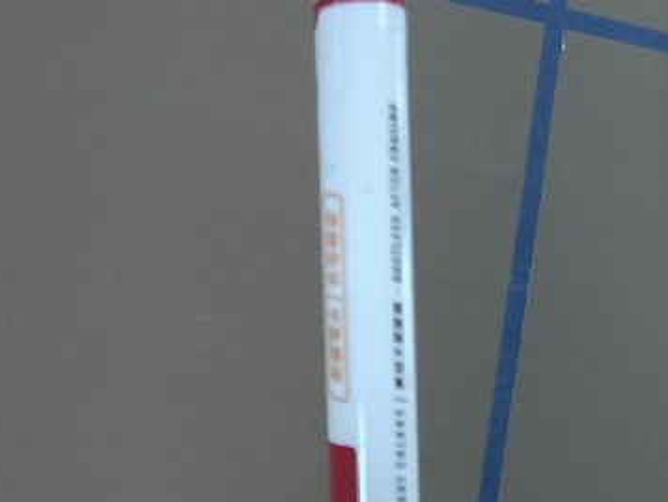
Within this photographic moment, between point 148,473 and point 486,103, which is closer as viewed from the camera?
point 148,473

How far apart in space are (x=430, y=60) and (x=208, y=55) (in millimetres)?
108

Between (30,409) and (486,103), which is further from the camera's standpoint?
(486,103)

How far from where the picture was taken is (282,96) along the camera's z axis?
406 millimetres

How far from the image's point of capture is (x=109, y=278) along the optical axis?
0.387 metres

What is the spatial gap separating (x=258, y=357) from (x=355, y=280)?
273 millimetres

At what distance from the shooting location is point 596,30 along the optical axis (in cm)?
44.4

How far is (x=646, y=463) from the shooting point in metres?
0.449

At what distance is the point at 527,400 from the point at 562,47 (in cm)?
17.8

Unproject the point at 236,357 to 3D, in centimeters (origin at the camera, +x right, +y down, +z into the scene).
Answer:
(-4.5, 4.9, 40.0)

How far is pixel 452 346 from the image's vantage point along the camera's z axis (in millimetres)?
425

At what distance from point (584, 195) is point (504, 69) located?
2.97 inches

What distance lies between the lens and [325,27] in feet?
0.452

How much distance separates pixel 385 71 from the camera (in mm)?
136

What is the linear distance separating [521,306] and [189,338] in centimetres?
16.5

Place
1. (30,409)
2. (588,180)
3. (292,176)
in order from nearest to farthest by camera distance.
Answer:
1. (30,409)
2. (292,176)
3. (588,180)

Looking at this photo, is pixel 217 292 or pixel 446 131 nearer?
pixel 217 292

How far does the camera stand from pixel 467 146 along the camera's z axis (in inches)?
16.82

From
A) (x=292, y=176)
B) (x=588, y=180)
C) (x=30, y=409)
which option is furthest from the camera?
(x=588, y=180)

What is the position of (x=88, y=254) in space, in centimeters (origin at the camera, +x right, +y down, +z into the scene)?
(-11.0, 0.2, 38.5)

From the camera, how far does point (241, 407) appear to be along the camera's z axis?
15.76 inches

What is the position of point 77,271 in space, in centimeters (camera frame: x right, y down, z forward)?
(-11.4, 0.9, 38.4)

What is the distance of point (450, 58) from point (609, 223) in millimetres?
117
